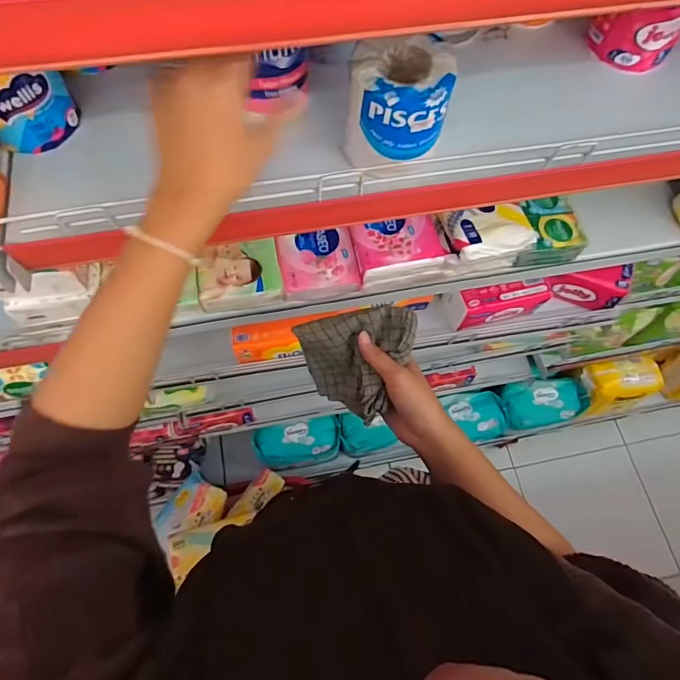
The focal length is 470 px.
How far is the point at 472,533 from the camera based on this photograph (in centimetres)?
30.8

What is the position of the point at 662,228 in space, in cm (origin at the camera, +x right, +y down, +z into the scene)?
(50.2, -17.4, 72.6)

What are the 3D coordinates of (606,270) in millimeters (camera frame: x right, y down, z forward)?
(463, -121, 811)

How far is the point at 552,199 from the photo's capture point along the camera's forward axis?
0.67 m

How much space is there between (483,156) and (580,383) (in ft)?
3.41

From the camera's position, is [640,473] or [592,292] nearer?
[592,292]

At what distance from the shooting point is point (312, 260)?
0.63 metres

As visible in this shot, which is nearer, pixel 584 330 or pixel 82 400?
pixel 82 400

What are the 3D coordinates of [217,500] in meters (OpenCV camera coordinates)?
(-0.287, 0.376, 1.095)

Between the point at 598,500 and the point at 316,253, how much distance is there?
164.0 cm

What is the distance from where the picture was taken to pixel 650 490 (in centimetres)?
155.2

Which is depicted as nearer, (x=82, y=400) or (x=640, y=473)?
(x=82, y=400)

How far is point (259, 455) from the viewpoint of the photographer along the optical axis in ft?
4.15

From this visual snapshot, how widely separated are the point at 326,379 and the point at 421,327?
0.41 metres

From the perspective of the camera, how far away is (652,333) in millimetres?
1169

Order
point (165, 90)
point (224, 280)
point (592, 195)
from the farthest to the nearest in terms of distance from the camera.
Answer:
point (592, 195) > point (224, 280) > point (165, 90)

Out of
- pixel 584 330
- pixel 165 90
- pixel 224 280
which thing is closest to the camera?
pixel 165 90

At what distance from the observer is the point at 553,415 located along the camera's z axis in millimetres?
1271

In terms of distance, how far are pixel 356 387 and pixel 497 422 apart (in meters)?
0.94

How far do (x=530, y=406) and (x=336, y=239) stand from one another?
88.9 cm

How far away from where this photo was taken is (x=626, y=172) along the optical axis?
2.437 ft

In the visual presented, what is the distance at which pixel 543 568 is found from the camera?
0.28 m

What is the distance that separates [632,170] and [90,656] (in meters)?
0.88
